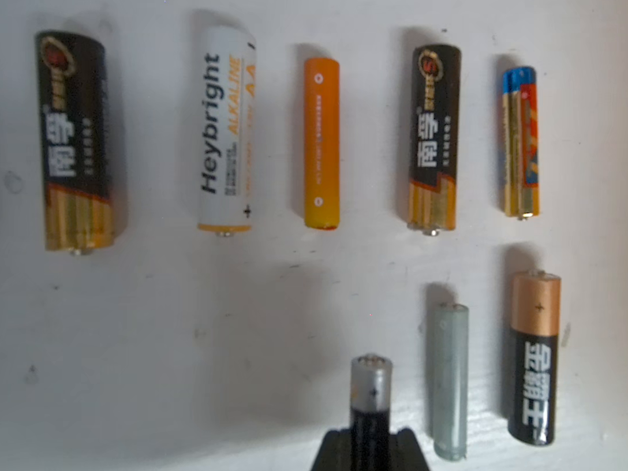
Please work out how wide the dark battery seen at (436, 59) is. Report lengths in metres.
0.013 m
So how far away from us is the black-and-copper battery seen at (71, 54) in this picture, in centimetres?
9.0 cm
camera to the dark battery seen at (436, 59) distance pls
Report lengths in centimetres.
10.5 cm
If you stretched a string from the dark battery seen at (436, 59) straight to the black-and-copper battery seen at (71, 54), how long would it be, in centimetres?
8.9 cm
